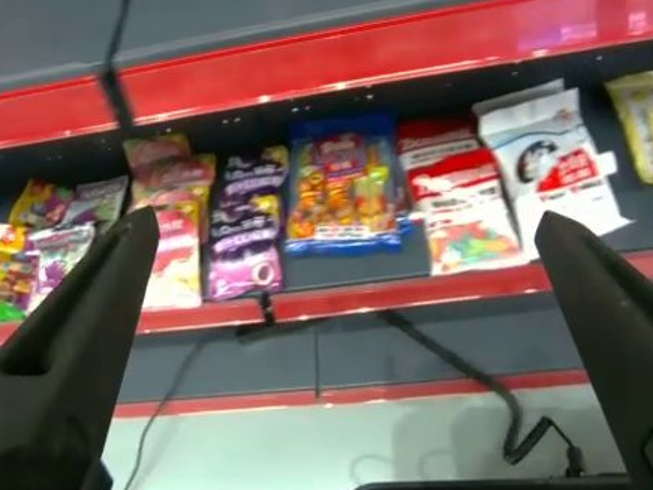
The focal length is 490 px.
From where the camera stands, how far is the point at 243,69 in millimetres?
331

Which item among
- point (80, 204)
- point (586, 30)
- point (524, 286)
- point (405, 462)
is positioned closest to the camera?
point (586, 30)

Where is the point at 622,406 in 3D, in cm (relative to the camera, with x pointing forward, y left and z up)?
(9.5, -5.7, -3.1)

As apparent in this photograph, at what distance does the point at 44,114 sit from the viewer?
358 mm

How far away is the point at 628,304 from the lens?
9.4 cm

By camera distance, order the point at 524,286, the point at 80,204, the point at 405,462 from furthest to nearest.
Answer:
the point at 405,462 > the point at 80,204 > the point at 524,286

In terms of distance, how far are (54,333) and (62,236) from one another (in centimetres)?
79.0

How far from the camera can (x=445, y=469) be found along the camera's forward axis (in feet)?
3.20

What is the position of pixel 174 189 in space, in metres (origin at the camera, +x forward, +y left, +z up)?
(0.777, 0.243, 0.088)

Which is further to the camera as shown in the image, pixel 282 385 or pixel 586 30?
pixel 282 385

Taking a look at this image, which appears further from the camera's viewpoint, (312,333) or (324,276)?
(312,333)

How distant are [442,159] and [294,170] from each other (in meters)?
0.22

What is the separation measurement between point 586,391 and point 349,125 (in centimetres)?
73.3

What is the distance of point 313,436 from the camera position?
3.386ft

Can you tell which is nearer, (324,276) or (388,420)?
(324,276)

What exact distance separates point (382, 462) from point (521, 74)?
30.09 inches

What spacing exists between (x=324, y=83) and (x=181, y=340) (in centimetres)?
89.0

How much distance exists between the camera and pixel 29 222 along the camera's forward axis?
816 millimetres

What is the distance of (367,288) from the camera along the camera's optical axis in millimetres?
673

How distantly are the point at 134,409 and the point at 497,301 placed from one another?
816 mm

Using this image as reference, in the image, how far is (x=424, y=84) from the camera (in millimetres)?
752

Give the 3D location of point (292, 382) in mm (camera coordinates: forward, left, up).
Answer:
(1025, 71, -289)

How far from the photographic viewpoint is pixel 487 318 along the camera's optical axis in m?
1.02
